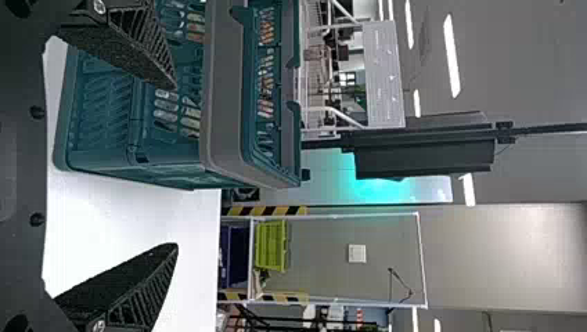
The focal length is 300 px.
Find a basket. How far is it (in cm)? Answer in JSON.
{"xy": [272, 230], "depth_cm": 202.6}
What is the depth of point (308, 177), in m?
1.895
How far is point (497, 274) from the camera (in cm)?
198.4
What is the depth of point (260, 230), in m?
2.039
